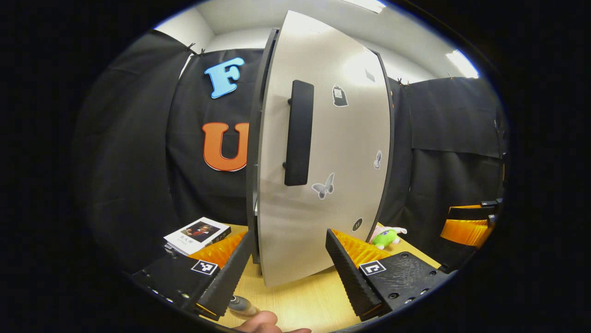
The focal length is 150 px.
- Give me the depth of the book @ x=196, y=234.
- The depth is 422 mm.
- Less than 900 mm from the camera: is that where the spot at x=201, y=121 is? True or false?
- true
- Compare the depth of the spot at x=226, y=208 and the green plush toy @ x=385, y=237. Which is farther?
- The spot at x=226, y=208 lies farther out.
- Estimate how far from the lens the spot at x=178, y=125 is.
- It's roughly 626 mm from the lens.
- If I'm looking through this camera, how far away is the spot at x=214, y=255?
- Depth: 85 mm.
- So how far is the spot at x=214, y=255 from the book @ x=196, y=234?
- Around 502 mm.
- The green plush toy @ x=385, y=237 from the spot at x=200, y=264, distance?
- I'd say 697 mm.
